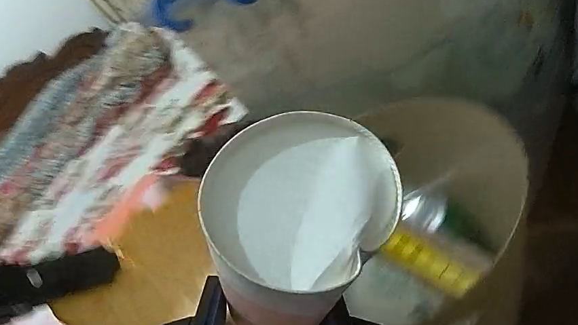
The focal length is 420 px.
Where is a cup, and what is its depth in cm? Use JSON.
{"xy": [302, 195], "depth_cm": 9.9}
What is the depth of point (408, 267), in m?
0.271
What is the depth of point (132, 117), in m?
1.404
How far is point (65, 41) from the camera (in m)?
2.255
